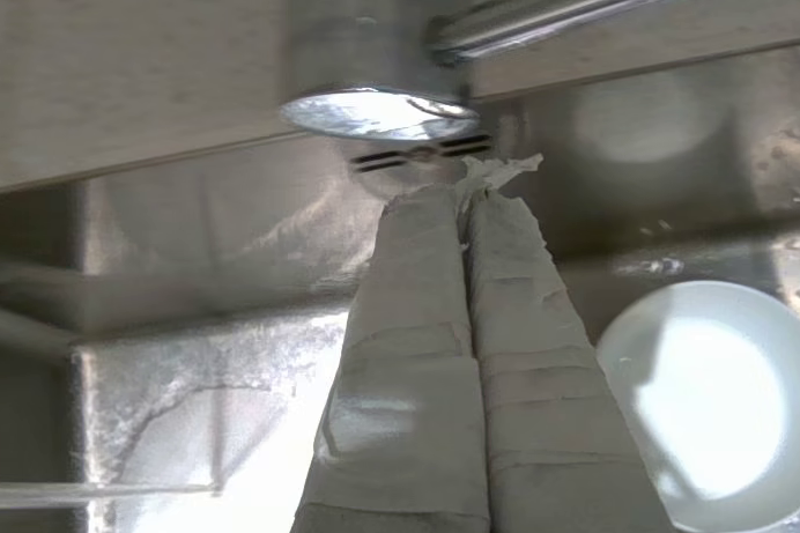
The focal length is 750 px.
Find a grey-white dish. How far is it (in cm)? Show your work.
Position in the image: (720, 408)
Edge pixels: (681, 282), (788, 519)
Apparent span = √((788 - 681)² + (519 - 282)²) = 260 px
True span ≈ 13.0 cm
Depth = focal length × true span / apparent span = 750 × 13.0 / 260 = 37.5 cm
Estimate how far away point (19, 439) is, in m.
0.403
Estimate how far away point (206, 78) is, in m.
0.238
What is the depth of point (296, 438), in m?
0.431
